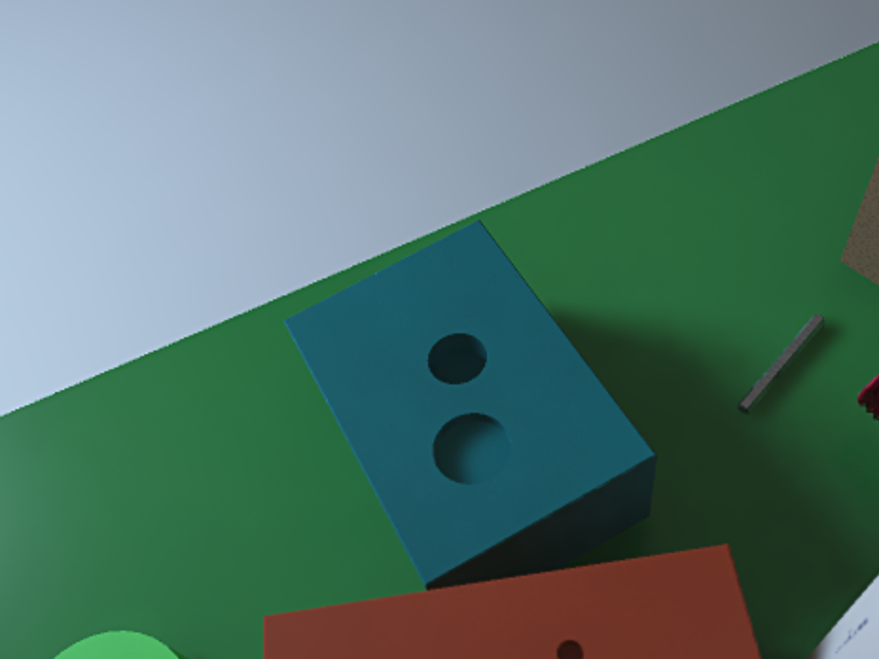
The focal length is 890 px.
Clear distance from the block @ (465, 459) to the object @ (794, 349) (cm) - 4 centimeters
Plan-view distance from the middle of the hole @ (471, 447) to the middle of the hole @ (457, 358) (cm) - 3 centimeters
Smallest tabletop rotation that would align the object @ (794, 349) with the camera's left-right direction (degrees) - 47 deg
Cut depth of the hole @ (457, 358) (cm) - 1 centimeter
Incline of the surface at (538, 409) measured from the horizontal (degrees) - 0 deg
